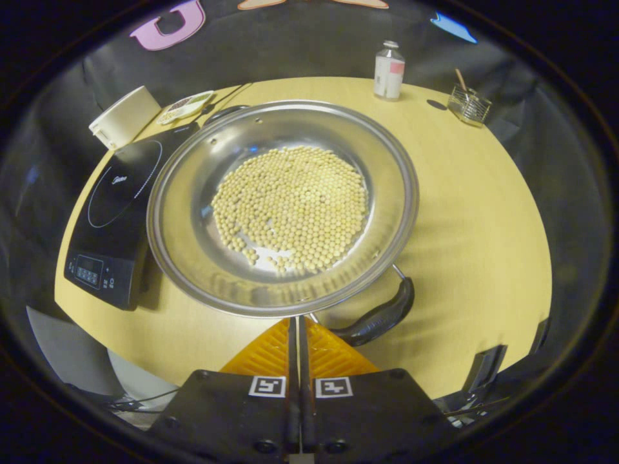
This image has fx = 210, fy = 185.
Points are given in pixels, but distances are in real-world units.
distance from point (143, 185) to point (229, 245)? Roughly is fine. Answer: about 17 centimetres
Report the depth value at point (423, 119). Roughly is fine. Answer: about 33 centimetres
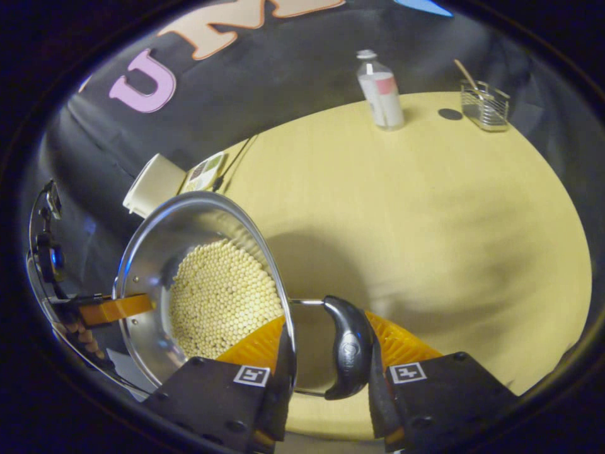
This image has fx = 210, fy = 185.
distance from point (421, 226) to the white bottle at (380, 92)? Roughly is fine. Answer: about 26 centimetres
Report the depth value at the white bottle at (380, 92). Roughly is fine. Answer: about 25 centimetres
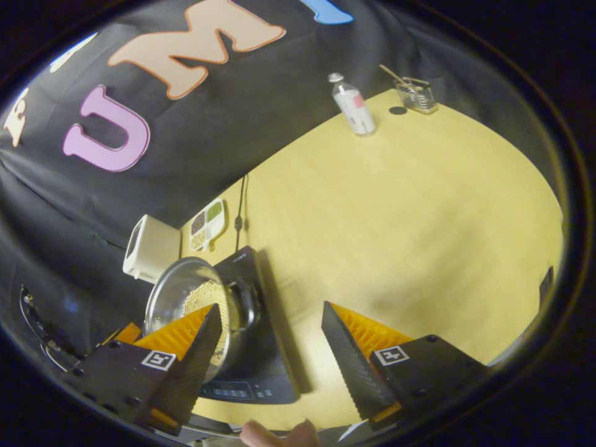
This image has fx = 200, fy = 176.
distance from point (148, 249) to the small bottle at (353, 105)? Roughly is fine. Answer: about 67 centimetres
Report the depth value at the cooktop at (258, 354). Roughly is fine. Answer: about 23 centimetres
